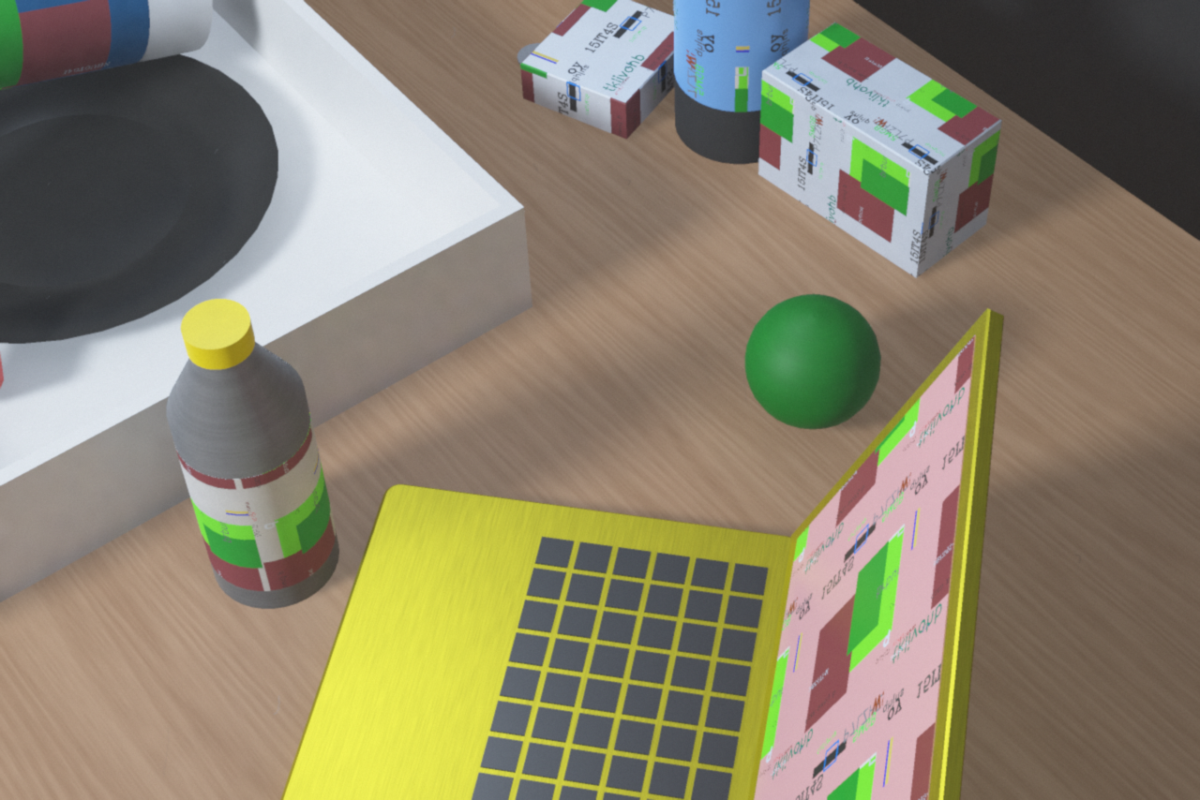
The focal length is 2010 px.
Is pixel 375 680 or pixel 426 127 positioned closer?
pixel 375 680

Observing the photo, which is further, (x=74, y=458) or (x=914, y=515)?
(x=74, y=458)

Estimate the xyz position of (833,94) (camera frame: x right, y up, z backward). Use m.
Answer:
(0.126, 0.165, -1.088)

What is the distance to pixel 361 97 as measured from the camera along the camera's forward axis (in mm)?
1136

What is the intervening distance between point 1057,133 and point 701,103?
352 mm

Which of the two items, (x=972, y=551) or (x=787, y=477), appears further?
(x=787, y=477)

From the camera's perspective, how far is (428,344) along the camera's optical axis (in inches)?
41.89

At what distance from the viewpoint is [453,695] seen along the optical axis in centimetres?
92.3

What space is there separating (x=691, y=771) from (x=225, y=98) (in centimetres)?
53.0

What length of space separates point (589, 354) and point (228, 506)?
24.1 centimetres

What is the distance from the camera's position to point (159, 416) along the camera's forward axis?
0.970 m

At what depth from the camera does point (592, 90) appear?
3.851 ft

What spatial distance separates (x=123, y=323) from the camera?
1.077 meters

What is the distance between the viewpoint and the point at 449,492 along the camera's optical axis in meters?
1.002

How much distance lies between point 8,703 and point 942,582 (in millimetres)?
451

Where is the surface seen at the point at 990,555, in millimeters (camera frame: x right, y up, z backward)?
(190, -75, -980)

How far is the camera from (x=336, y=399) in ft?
3.427
